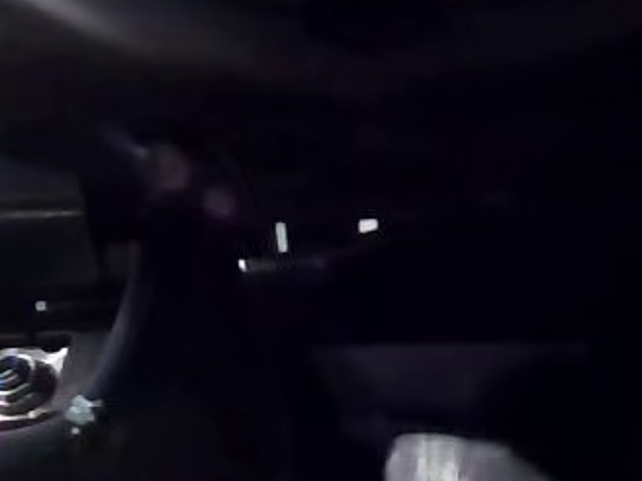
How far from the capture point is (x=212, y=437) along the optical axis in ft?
0.167

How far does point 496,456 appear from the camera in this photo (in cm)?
6.9

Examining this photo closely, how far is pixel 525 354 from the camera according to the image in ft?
0.230

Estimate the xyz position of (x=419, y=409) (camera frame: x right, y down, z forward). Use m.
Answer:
(0.012, 0.021, 0.071)

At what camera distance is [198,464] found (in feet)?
0.164

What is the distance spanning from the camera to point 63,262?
5.1 cm

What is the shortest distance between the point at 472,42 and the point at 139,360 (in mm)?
35

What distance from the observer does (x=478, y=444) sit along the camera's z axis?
0.070 meters

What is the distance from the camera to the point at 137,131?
0.153 ft

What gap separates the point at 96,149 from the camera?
0.155ft

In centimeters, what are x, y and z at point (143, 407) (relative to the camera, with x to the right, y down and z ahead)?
(-1.5, 1.4, 4.7)

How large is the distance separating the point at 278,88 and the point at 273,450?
0.106 ft

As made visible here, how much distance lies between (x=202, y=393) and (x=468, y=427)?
0.118ft

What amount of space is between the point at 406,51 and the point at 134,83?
0.019 metres

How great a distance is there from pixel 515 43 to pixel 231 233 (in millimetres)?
28

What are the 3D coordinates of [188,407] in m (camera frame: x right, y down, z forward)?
(-0.012, 0.015, 0.050)

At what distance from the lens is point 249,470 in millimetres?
52

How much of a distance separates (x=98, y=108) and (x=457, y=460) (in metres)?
0.055
